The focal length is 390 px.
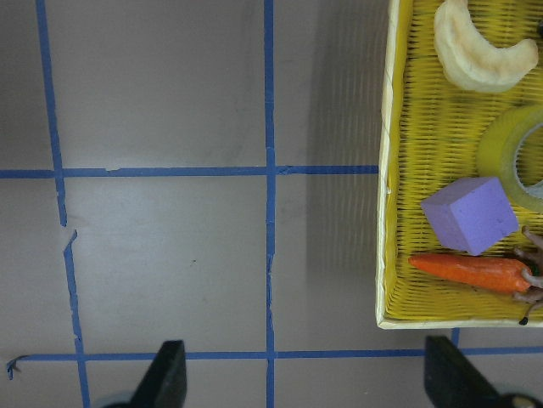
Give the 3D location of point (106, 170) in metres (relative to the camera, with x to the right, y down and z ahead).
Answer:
(-0.191, -0.040, 0.452)

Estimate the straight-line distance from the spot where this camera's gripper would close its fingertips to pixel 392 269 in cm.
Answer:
30.5

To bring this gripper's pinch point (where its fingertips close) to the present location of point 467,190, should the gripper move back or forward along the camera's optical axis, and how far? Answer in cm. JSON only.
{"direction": "forward", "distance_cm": 23.8}

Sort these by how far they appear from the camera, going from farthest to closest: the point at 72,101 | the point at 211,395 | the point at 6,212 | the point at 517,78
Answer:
the point at 211,395, the point at 6,212, the point at 72,101, the point at 517,78

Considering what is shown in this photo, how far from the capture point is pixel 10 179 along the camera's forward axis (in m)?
0.454

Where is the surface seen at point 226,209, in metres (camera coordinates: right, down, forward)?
(-0.055, 0.005, 0.464)

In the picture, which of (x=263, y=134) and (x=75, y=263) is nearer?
(x=263, y=134)

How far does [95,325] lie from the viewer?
497mm

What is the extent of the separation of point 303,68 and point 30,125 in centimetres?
31.1

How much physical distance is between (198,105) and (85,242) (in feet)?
0.701

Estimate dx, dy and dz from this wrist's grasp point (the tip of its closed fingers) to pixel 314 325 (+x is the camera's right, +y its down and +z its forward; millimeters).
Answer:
(40, 94, 338)

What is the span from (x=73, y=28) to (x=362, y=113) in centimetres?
32.5

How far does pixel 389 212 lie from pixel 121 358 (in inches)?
15.00

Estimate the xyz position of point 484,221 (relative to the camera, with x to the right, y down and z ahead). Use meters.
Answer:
(0.212, 0.016, 0.393)

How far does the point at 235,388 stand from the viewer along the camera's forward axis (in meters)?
0.518

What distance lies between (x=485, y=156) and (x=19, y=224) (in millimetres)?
538

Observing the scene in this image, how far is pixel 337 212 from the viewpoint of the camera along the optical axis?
46.6 cm

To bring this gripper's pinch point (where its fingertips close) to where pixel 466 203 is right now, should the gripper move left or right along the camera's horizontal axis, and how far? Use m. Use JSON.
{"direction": "right", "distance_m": 0.180}

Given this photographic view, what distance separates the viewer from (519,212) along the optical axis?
0.455 m

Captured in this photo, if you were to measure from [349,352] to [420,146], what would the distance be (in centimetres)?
27.2

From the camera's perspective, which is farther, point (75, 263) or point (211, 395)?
point (211, 395)

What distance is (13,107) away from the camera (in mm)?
436

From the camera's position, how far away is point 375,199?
1.518 feet

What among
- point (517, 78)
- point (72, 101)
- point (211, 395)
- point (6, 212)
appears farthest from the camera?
point (211, 395)

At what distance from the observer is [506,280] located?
1.427ft

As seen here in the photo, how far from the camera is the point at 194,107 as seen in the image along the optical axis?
0.437 meters

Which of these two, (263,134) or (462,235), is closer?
(462,235)
